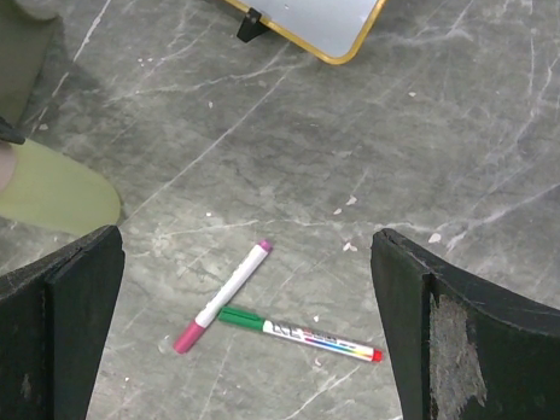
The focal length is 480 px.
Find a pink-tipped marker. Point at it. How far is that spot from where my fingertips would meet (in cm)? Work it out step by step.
Where the fingertips would meet: at (254, 232), depth ≈ 14.9 cm
Pink-tipped marker: at (262, 249), depth ≈ 41.7 cm
Forward = object depth - fingertip depth = 41.7 - 14.9 = 26.8 cm
Right of the fingertips ≈ 0.1 cm
Down from the fingertips ≈ 4.5 cm
Distance = √(forward² + right² + down²) = √(26.8² + 0.1² + 4.5²) = 27.2 cm
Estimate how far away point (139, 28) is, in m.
0.498
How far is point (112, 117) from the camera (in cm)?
47.9
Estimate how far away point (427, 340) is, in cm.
10.3
